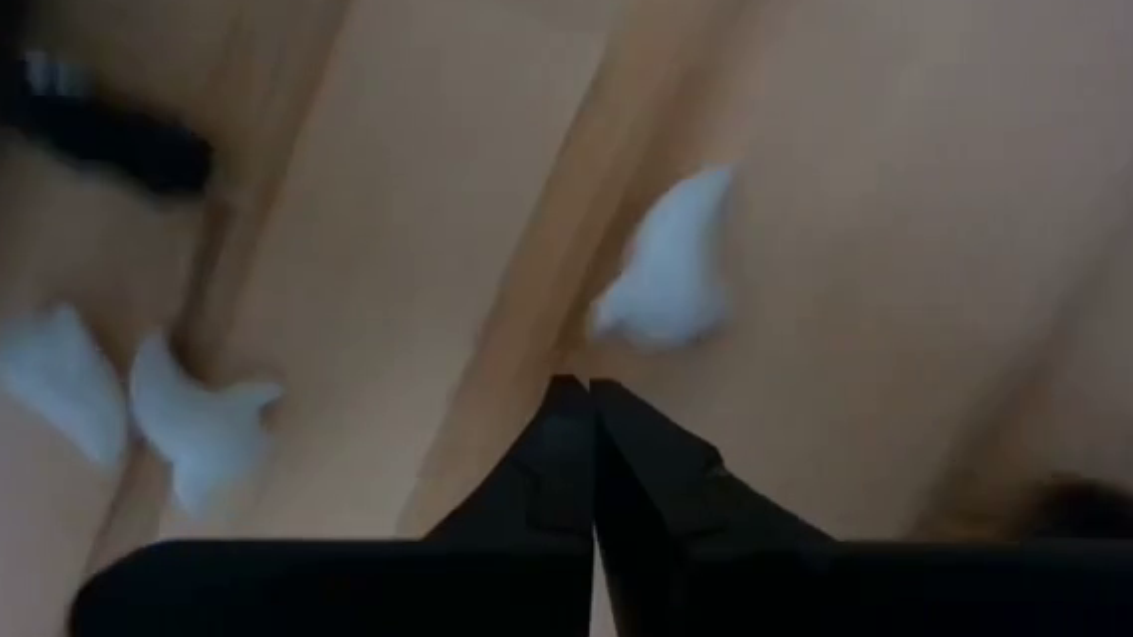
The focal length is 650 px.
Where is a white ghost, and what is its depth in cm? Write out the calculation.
Pixel: (664, 303)
Opposite edges: (658, 349), (662, 198)
Size in pixels = √((662 - 658)² + (349 - 198)²) = 151 px
Physical size ≈ 2.7 cm
Distance = focal length × physical size / size in pixels = 650 × 2.7 / 151 = 11.6 cm
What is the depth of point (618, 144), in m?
0.108
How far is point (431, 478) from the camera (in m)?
0.123
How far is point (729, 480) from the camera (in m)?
0.070
